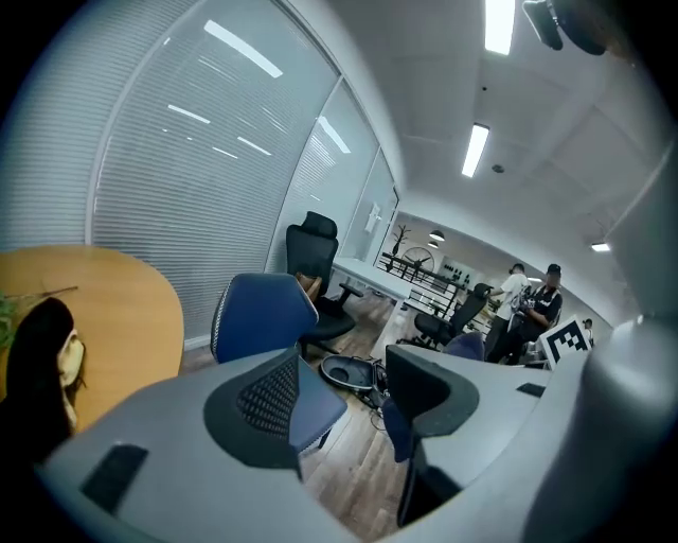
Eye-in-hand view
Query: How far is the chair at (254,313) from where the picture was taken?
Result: 562 millimeters
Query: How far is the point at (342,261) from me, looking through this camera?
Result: 1903 millimeters
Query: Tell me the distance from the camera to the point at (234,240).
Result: 873 millimeters
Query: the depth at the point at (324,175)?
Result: 1256 millimeters
